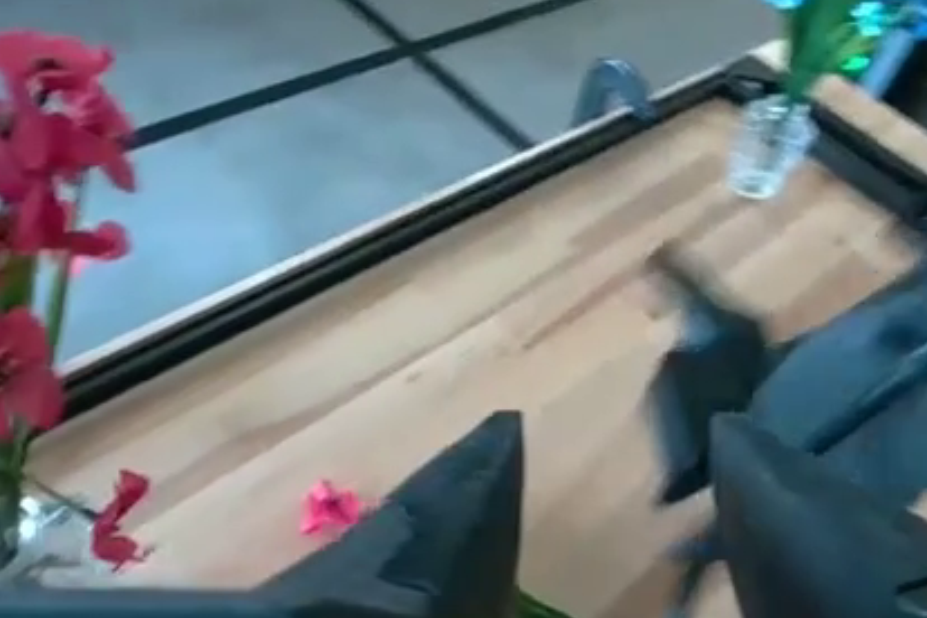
Does moving the loose red petal a short way to the right in the image take it farther from the red vase?
A) no
B) yes
B

Shove the loose red petal toward the red vase: does it go right or left in this picture?
A) right
B) left
B

